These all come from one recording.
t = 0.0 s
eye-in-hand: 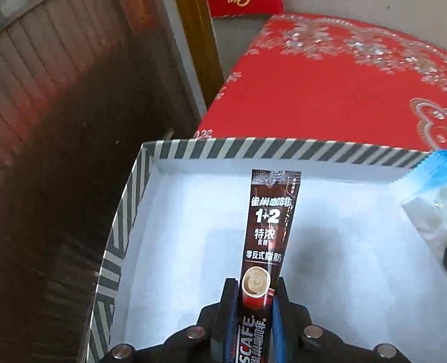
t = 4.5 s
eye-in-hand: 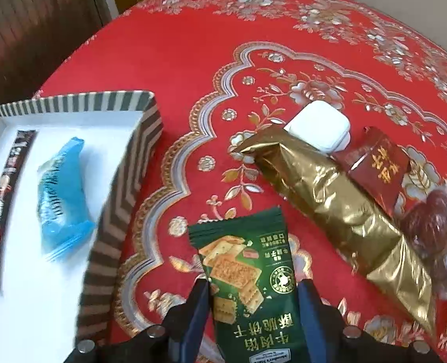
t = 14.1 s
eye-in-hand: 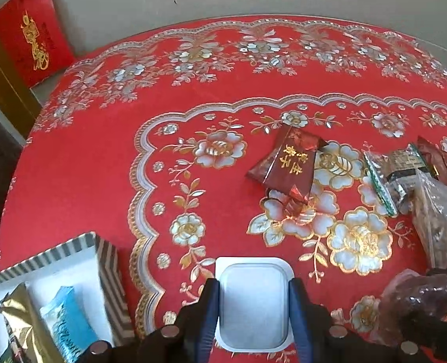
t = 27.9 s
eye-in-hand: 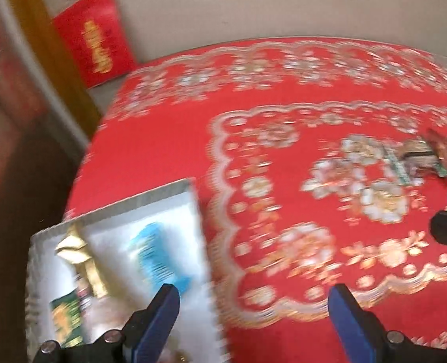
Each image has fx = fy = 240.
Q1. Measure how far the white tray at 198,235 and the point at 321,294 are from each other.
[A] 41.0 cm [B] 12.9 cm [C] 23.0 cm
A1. [B]

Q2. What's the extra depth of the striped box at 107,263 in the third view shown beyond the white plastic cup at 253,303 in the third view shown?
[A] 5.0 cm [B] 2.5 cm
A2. [A]

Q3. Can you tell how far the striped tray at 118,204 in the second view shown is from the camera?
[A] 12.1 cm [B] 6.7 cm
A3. [A]

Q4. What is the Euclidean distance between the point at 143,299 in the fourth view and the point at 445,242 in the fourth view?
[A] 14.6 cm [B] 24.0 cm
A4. [B]

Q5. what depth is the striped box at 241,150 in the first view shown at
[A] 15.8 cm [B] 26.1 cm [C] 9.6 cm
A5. [A]

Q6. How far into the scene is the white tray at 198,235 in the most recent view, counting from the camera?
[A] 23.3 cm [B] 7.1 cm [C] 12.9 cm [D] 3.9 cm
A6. [A]

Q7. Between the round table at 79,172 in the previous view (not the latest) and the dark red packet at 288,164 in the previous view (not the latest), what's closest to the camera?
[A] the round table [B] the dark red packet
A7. [B]

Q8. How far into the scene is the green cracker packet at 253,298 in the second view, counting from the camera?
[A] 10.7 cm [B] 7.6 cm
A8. [A]

